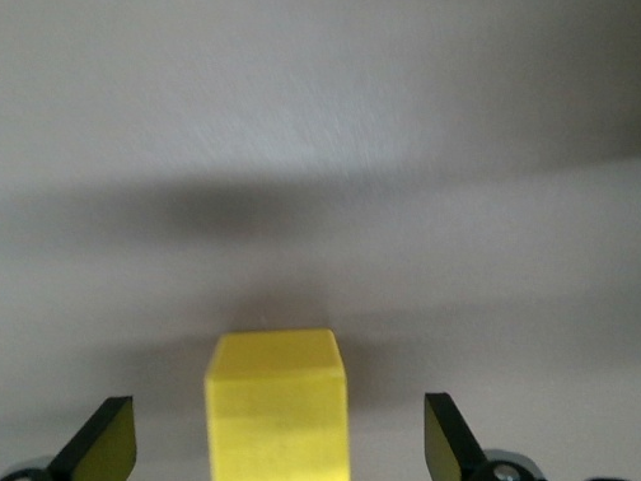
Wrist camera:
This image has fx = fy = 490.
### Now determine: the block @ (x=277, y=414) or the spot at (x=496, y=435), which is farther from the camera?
the spot at (x=496, y=435)

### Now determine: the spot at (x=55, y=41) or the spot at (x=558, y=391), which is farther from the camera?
the spot at (x=558, y=391)

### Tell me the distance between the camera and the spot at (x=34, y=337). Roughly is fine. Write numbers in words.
twenty-one centimetres

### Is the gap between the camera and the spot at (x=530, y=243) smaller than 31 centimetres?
yep

